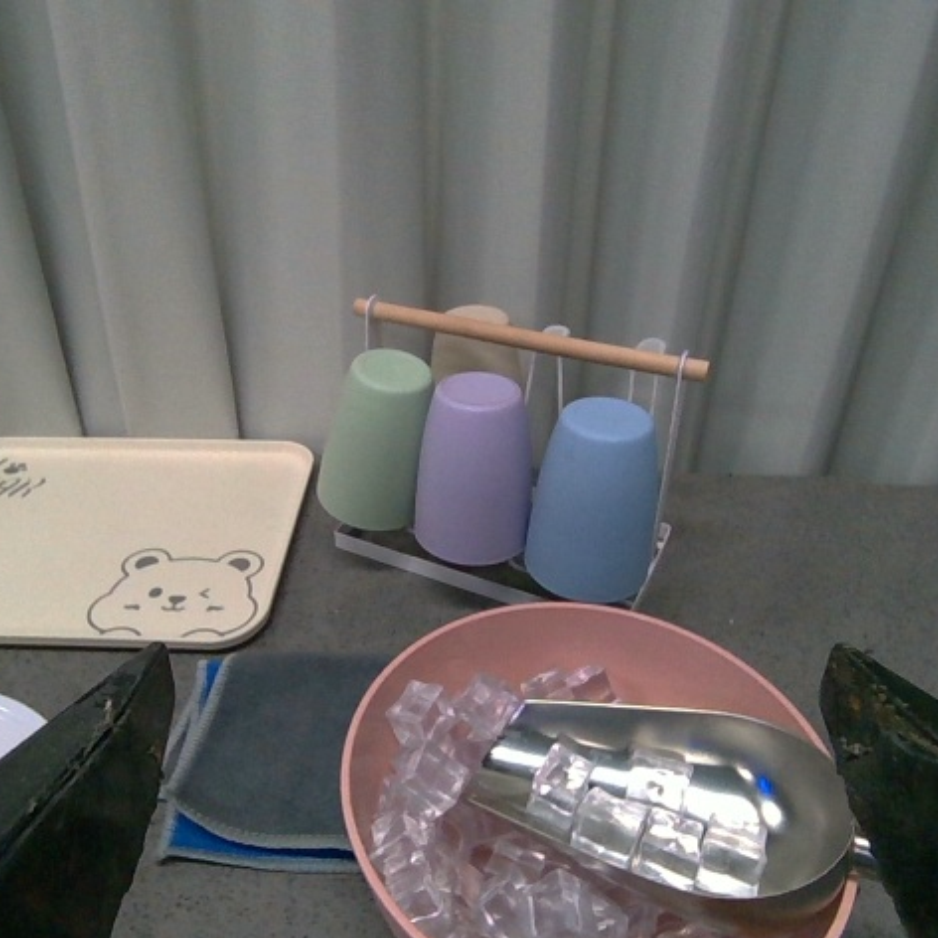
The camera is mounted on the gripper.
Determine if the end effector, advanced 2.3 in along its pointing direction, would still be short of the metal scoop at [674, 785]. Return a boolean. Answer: True
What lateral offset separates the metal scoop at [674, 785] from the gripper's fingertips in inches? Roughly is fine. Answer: 4 in to the right.
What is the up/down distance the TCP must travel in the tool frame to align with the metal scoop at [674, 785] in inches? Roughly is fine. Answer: Move 8 in down.
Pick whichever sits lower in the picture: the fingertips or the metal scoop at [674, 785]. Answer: In the picture, the metal scoop at [674, 785] appears lower than the fingertips.
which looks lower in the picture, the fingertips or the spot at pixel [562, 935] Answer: In the picture, the spot at pixel [562, 935] appears lower than the fingertips.
